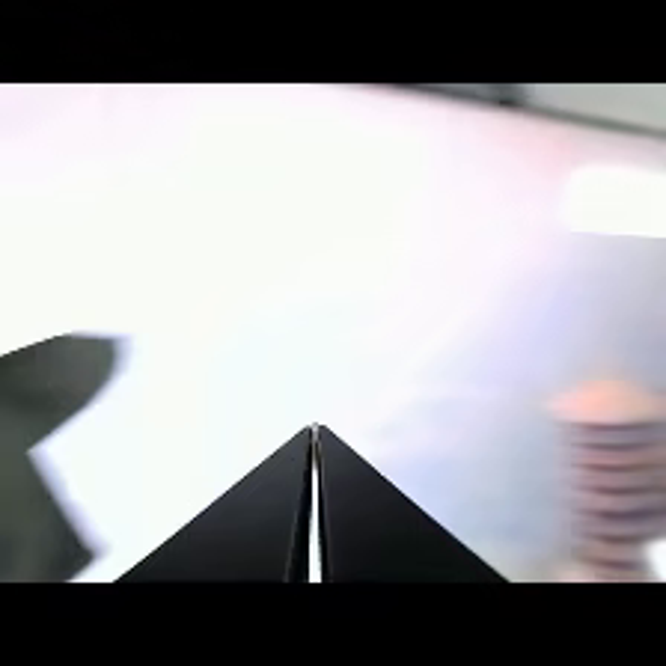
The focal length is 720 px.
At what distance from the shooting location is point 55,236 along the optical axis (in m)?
0.451

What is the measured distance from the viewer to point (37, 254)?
441 millimetres

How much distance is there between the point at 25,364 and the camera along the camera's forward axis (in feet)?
1.346

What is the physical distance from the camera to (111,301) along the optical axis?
44.4 centimetres

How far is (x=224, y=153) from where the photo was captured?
1.735ft

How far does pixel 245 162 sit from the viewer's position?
531 mm

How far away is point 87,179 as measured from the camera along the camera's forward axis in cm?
47.9

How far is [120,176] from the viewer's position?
0.489m

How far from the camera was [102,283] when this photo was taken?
0.447 meters
